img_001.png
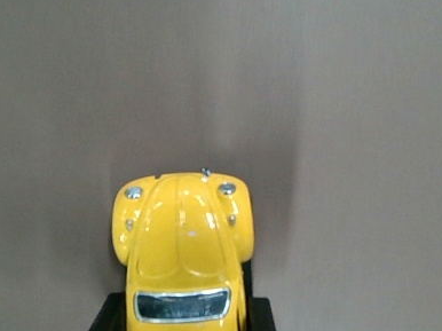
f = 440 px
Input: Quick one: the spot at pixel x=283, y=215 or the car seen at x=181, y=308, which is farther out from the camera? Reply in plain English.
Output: Probably the spot at pixel x=283, y=215.
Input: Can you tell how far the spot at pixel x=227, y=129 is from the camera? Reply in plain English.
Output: I'd estimate 16.2cm.
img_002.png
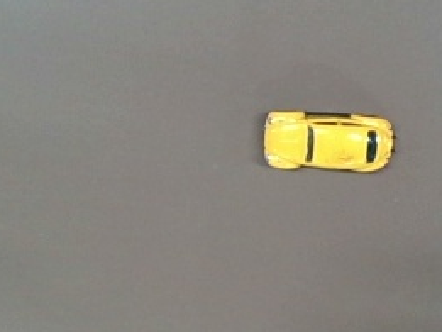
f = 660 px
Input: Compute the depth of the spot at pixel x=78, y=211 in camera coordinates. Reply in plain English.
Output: 59.1cm.
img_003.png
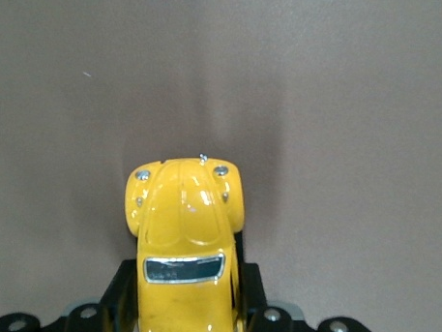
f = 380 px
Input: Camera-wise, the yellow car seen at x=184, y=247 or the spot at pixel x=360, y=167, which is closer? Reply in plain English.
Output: The yellow car seen at x=184, y=247 is closer.
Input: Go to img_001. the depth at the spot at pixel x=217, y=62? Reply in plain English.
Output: 15.9cm, roughly.
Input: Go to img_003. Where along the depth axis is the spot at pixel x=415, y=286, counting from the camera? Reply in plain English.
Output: The depth is 17.5cm.
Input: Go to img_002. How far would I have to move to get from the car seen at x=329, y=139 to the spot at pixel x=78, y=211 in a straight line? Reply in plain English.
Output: Straight line: 23.2cm.
